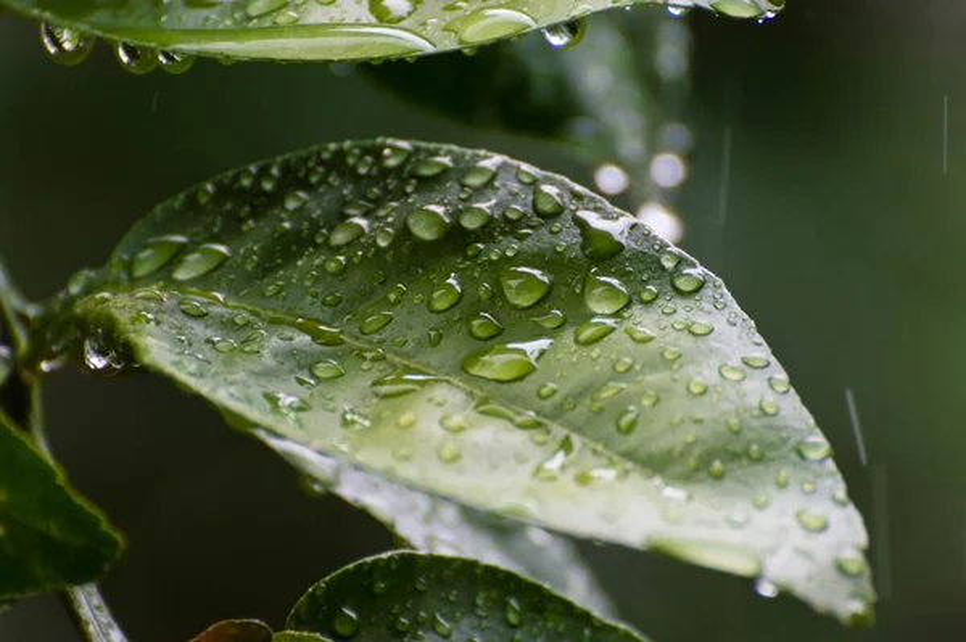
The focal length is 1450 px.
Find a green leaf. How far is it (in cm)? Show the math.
Pixel: (485, 353)
Endpoints: (137, 230), (865, 533)
Span in the image = √((865 - 137)² + (533 - 230)²) = 789 px
Actual span ≈ 6.6 cm
Distance = focal length × actual span / span in the image = 1450 × 6.6 / 789 = 12.1 cm
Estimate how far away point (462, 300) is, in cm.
12.9
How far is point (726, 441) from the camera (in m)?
0.11
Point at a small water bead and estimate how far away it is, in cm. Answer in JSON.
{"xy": [506, 361], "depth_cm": 12.0}
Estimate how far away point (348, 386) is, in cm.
12.0
